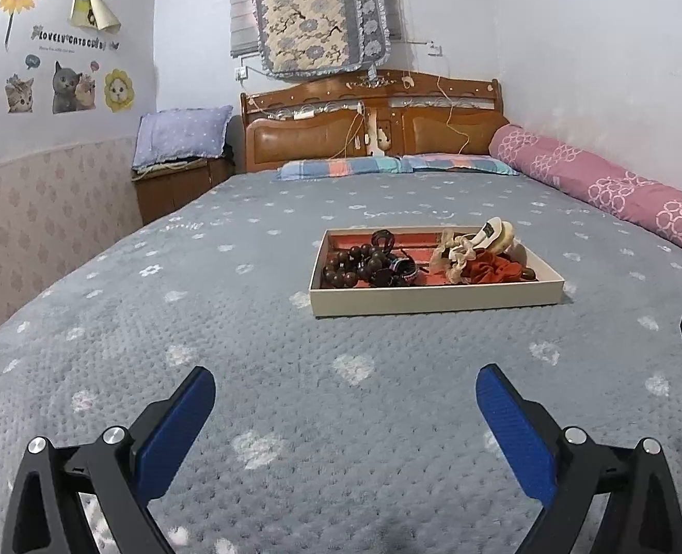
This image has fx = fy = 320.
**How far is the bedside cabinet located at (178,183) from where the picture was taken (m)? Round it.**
The distance between the lens and the bedside cabinet located at (178,183) is 1.73 m.

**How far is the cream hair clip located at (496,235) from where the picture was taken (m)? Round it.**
The distance between the lens and the cream hair clip located at (496,235) is 0.43 m.

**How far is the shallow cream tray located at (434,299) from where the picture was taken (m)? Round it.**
The distance between the lens and the shallow cream tray located at (434,299) is 0.36 m.

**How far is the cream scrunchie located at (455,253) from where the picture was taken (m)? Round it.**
The distance between the lens and the cream scrunchie located at (455,253) is 0.41 m.

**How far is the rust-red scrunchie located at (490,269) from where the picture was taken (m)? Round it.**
The distance between the lens and the rust-red scrunchie located at (490,269) is 0.40 m.

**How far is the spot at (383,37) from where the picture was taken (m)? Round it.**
The distance between the lens and the spot at (383,37) is 1.56 m.

